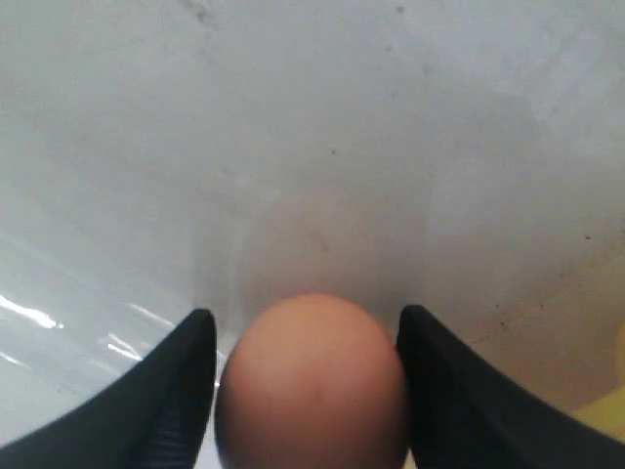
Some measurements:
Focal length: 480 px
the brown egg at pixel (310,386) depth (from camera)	9 centimetres
